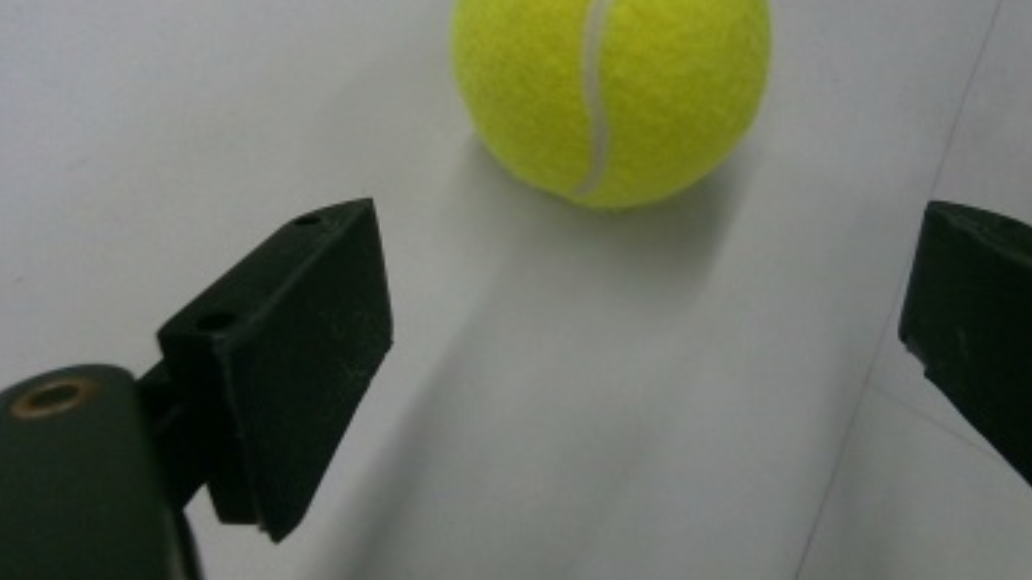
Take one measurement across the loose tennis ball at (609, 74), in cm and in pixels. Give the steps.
Physical size ≈ 6.2 cm
Edges: (453, 74), (768, 74)
Size in the image = 768 - 453 = 315 px
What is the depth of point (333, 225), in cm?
9.1
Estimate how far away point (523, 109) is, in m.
0.12
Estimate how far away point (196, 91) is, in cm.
15.1
